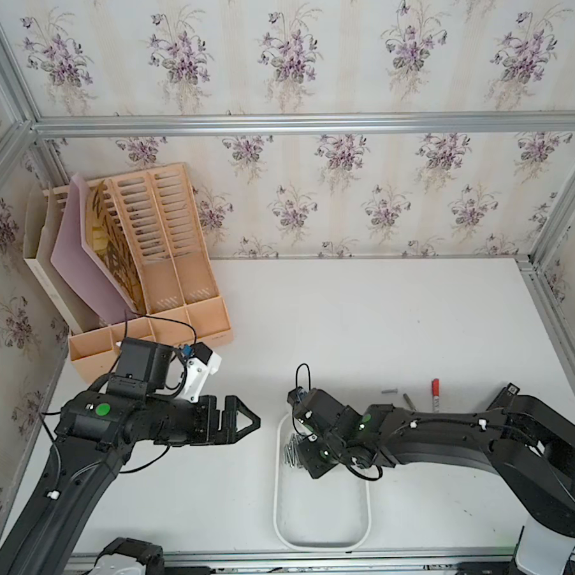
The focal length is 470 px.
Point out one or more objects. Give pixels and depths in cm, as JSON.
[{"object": "purple folder", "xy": [73, 259], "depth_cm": 86.0}, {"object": "beige folder", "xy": [41, 234], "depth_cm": 84.0}, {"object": "patterned brown book", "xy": [108, 240], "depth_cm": 99.4}]
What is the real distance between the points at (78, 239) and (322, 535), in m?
0.679
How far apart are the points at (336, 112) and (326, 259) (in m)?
0.399
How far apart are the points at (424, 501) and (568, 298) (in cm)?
66.7
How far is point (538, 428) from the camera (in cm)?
52.2
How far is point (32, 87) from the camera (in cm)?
91.7
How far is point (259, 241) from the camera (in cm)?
123.0
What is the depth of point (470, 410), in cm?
95.5
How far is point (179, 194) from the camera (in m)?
1.079
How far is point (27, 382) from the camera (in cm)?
97.3
